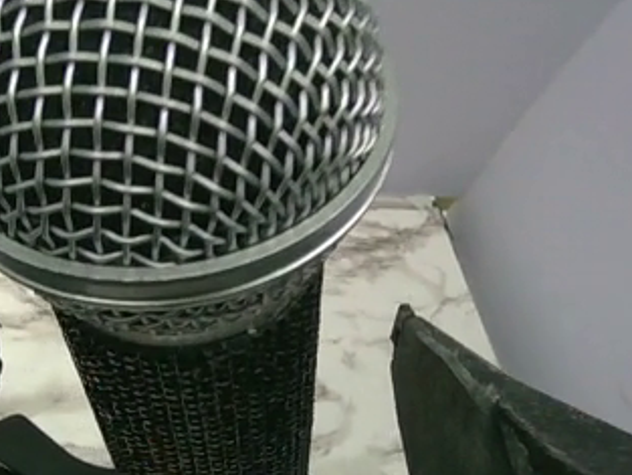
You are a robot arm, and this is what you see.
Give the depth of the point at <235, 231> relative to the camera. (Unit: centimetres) ~7.6 cm
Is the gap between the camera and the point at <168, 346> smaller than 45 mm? No
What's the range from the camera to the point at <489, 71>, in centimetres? ~68.4 cm
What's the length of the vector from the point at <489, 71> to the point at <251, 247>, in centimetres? ~64.0 cm
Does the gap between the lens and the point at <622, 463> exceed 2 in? Yes
